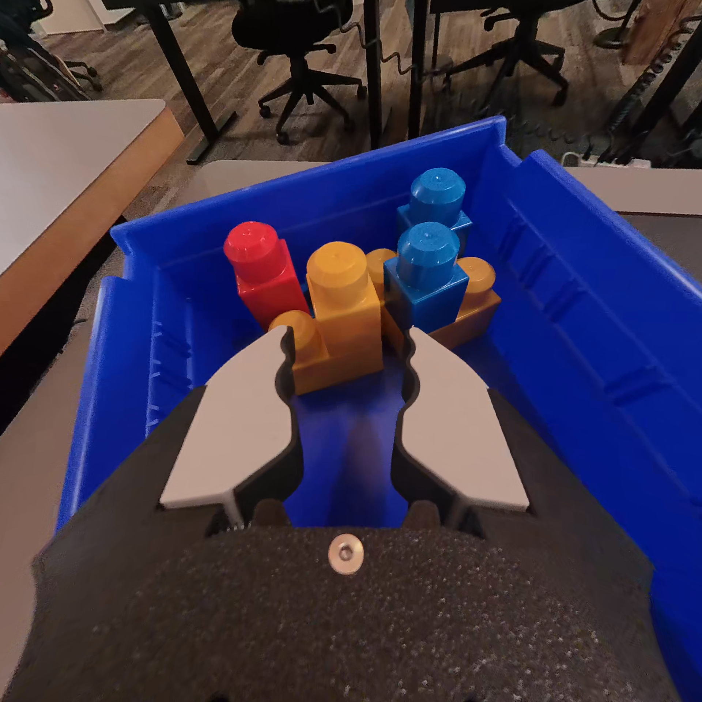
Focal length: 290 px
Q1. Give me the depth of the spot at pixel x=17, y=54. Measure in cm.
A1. Approximately 174.1 cm

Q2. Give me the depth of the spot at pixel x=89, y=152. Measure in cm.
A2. Approximately 27.7 cm

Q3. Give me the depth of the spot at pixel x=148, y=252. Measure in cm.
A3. Approximately 16.5 cm

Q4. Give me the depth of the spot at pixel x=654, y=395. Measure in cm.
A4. Approximately 11.6 cm

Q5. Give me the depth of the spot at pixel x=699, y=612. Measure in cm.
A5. Approximately 11.7 cm

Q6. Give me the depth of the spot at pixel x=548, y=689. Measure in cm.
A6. Approximately 3.7 cm

